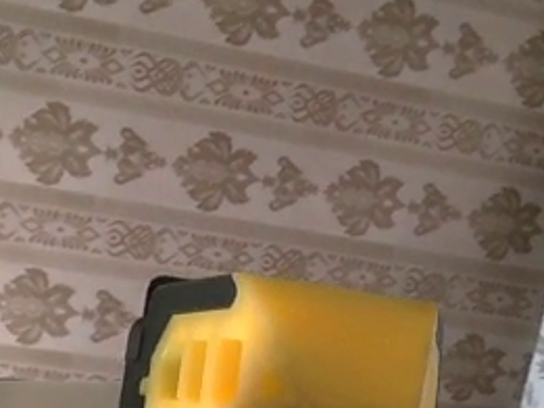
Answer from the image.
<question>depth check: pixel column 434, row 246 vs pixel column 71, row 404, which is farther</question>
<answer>pixel column 434, row 246</answer>
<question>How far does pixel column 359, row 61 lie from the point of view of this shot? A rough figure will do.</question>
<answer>72 centimetres</answer>
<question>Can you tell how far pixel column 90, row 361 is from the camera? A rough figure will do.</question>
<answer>72 centimetres</answer>
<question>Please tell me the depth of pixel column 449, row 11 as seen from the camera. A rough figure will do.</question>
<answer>73 centimetres</answer>
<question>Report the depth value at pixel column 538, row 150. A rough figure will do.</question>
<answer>75 centimetres</answer>
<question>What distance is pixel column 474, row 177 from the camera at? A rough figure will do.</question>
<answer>75 centimetres</answer>
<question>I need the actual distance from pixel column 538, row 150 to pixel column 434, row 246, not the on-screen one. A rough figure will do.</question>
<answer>13 centimetres</answer>
